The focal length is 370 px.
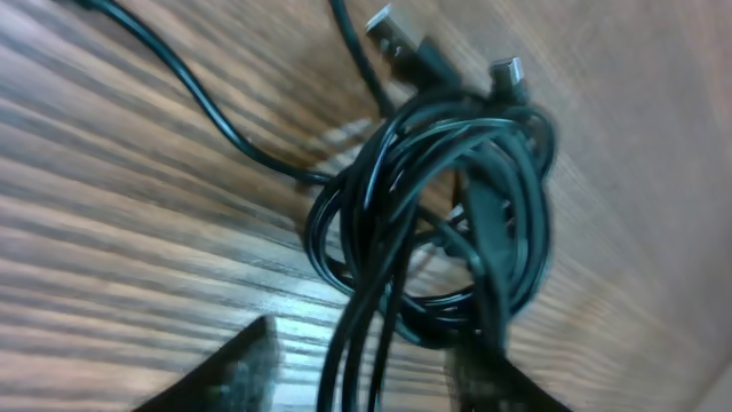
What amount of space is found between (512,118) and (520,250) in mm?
47

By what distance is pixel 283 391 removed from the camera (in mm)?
149

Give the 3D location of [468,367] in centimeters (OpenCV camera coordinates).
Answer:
(2.1, 3.3, 7.7)

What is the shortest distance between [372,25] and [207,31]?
4.5cm

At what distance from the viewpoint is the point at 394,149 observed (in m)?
0.104

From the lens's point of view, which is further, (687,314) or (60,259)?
(687,314)

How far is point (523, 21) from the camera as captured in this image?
13.0 cm

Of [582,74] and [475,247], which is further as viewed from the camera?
[582,74]

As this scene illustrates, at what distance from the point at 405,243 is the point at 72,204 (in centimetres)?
8.5

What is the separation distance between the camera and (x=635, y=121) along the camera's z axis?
0.189m

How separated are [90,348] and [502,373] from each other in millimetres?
112

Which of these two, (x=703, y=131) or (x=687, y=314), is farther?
(x=687, y=314)

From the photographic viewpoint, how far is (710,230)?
1.002ft

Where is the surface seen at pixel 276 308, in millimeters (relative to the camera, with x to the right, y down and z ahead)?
(-32, 36, 131)

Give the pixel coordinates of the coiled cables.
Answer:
(446, 218)

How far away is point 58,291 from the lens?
96mm

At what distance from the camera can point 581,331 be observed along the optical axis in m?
0.265

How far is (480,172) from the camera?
122 mm
